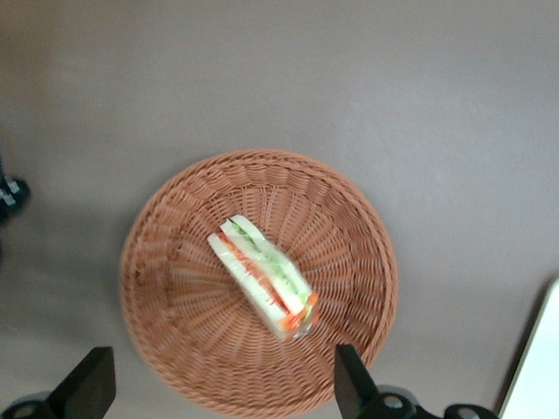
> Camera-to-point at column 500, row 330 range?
approximately 46.3 cm
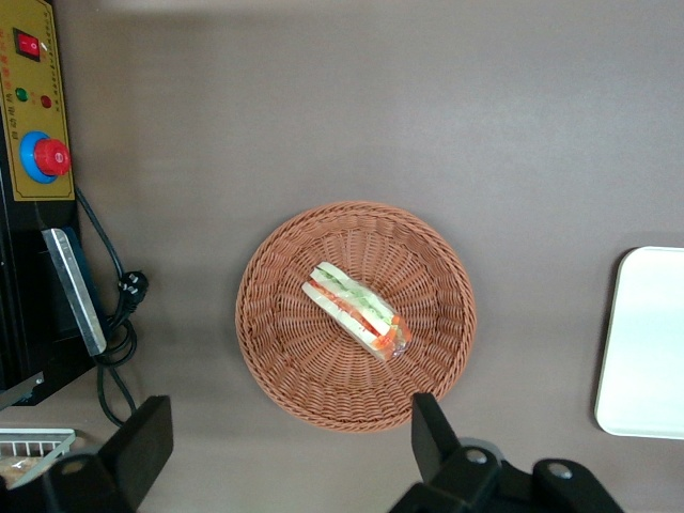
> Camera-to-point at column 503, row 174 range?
approximately 52.9 cm
